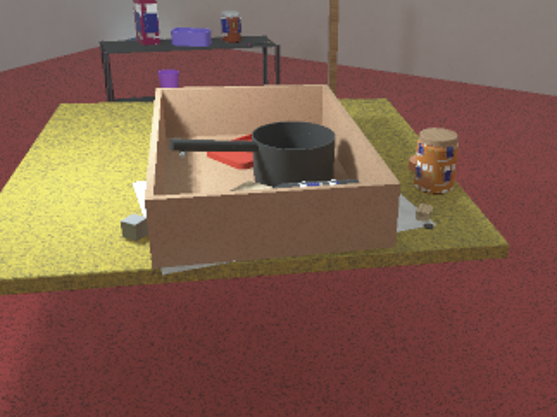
- distance from camera to the pot seen at <278, 161> (metres): 1.24
- camera-to-spot at <452, 138> distance (metres): 1.22
- which nearer the spot at <345, 397> vs the spot at <211, 154>: spot at <211, 154>
- distance between the pot seen at <278, 161> and the jar seen at <437, 161> (metres): 0.31
- foreground pick, the spot at <176, 161> vs the jar seen at <437, 161>: jar seen at <437, 161>
- depth to the spot at <235, 173> (metres): 1.36
- the spot at <218, 93> depth from viewpoint (metres): 1.52
- 3D dist the spot at <235, 173> to the spot at <176, 161> (metres): 0.15
